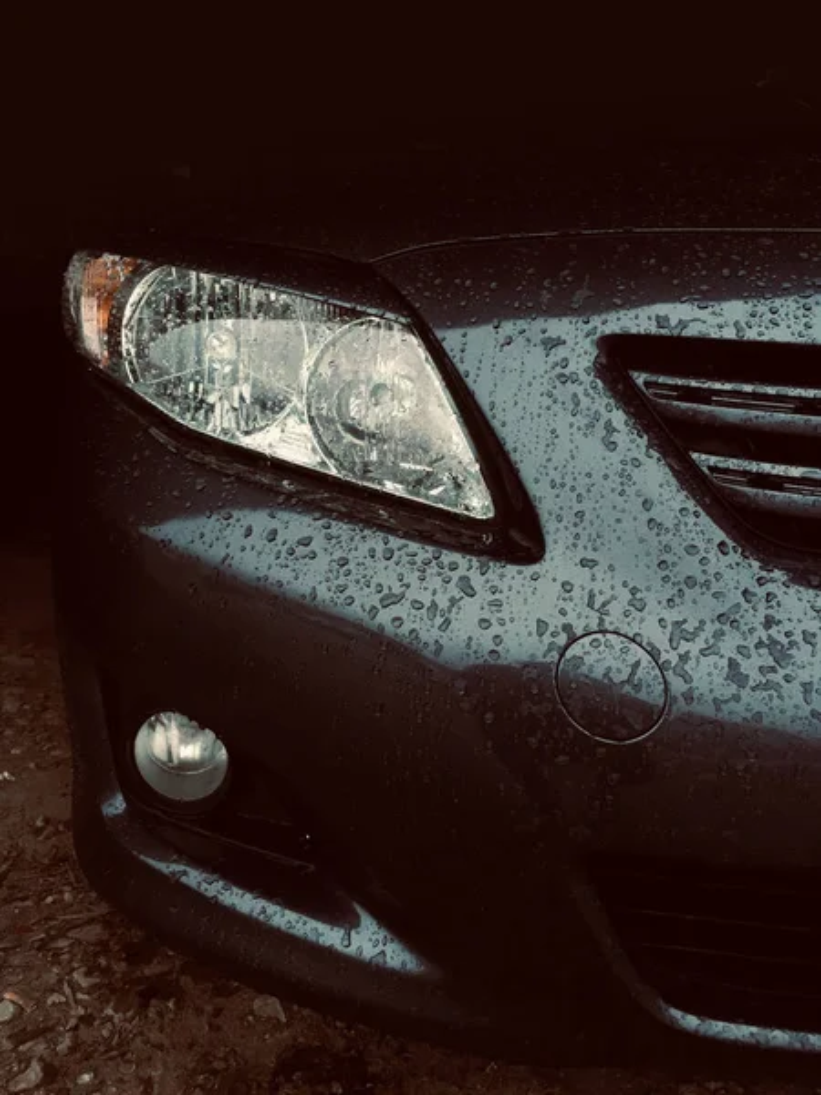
the fog light lens at (179, 758) aperture needed ... 0.09m
the round tow hook cover at (612, 687) physical width ... 0.09m
the round tow hook cover at (612, 687) observed depth ... 1.45m
3D dist the round tow hook cover at (612, 687) to the fog light lens at (179, 758) ... 0.40m
the headlight housing at (280, 376) distance to camera ... 1.60m
